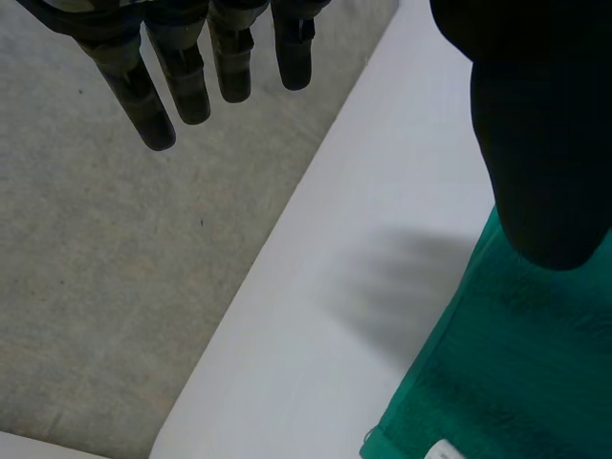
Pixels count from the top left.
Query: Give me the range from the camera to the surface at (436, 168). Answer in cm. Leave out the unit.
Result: 30
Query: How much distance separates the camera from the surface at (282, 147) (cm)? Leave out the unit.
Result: 59
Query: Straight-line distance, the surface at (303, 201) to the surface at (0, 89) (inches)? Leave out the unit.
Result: 16
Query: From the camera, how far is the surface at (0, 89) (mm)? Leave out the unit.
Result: 454
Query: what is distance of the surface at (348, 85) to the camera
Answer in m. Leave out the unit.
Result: 0.62
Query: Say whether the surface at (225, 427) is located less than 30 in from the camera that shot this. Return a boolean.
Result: True
